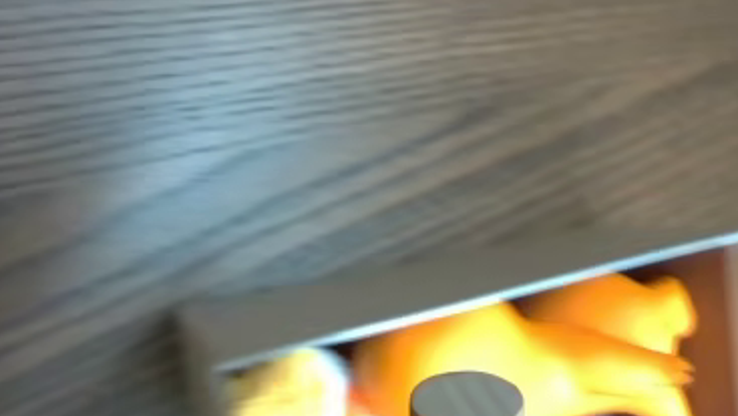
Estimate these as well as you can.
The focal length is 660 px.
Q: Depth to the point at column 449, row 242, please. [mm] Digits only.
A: 276
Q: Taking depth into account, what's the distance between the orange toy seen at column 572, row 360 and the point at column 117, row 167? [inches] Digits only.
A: 6.5
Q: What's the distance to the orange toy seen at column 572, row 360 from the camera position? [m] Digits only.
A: 0.212
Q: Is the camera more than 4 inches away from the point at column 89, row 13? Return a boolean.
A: true
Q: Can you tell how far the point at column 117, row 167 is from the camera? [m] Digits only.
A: 0.233
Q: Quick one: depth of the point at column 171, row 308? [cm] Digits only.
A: 23.9
